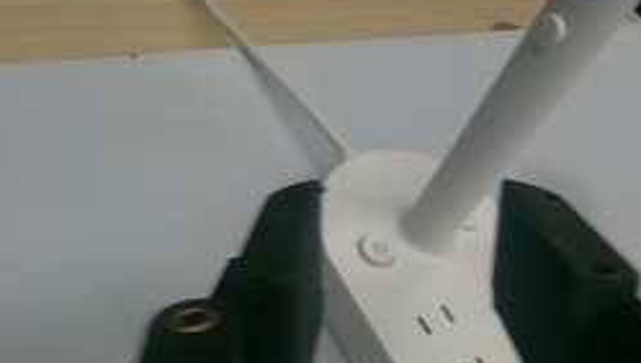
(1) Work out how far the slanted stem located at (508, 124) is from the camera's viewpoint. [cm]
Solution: 18.6cm from the camera.
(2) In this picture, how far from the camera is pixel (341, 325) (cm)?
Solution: Estimated at 22.5cm.
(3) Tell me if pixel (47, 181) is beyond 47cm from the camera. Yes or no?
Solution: no
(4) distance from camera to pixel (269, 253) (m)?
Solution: 0.080m, roughly.
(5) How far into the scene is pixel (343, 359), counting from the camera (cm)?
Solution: Estimated at 22.8cm.
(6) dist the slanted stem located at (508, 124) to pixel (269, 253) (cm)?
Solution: ~13.1cm
